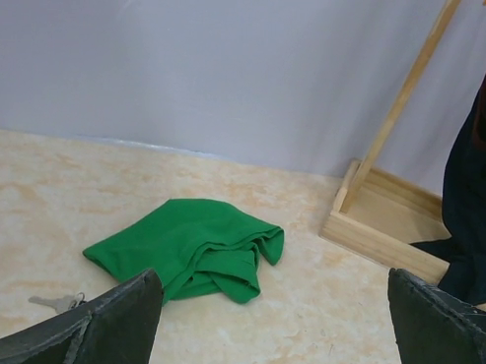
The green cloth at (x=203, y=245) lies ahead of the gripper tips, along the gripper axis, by 8.3in.
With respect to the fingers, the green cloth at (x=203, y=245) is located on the left.
